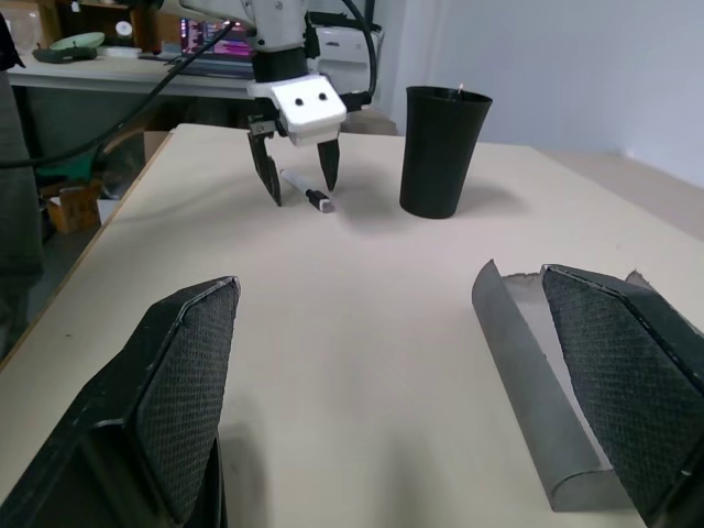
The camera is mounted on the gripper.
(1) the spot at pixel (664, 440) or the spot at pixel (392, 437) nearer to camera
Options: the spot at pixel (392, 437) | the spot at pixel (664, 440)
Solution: the spot at pixel (664, 440)
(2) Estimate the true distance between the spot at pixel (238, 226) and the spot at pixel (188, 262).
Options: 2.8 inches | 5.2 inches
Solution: 2.8 inches
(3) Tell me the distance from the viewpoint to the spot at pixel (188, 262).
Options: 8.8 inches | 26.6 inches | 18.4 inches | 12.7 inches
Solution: 12.7 inches
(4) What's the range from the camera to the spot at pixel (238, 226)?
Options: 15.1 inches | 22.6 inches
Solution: 15.1 inches
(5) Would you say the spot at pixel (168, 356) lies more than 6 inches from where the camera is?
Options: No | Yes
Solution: No
